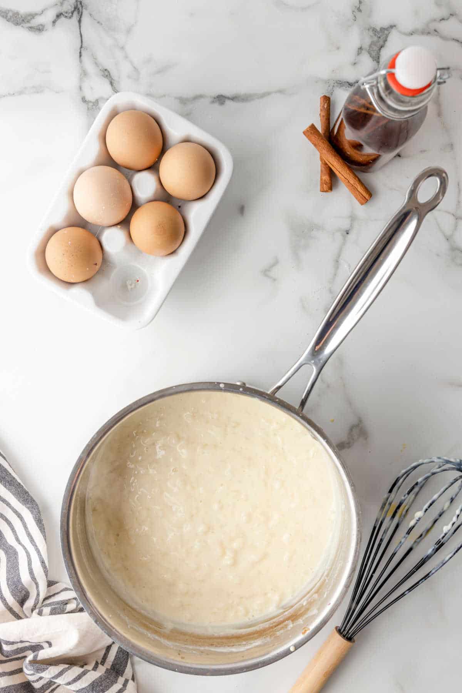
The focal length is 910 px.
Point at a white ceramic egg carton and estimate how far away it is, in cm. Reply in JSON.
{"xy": [122, 260], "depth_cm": 71.7}
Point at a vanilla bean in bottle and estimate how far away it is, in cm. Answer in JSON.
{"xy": [387, 108], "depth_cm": 63.8}
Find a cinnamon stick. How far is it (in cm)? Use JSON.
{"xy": [325, 134], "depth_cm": 72.1}
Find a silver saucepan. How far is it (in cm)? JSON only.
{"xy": [341, 572], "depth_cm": 66.3}
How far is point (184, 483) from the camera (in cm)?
70.6
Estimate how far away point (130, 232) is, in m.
0.70
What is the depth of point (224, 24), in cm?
72.9
